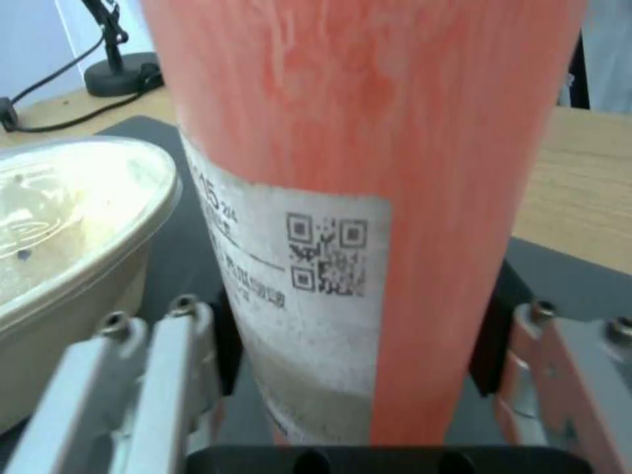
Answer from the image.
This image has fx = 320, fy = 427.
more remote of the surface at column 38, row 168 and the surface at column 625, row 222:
the surface at column 625, row 222
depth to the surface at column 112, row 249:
161 mm
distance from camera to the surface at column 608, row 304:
192 mm
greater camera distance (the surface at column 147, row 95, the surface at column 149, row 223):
the surface at column 147, row 95
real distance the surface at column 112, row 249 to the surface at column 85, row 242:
66 mm
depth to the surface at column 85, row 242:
207 mm
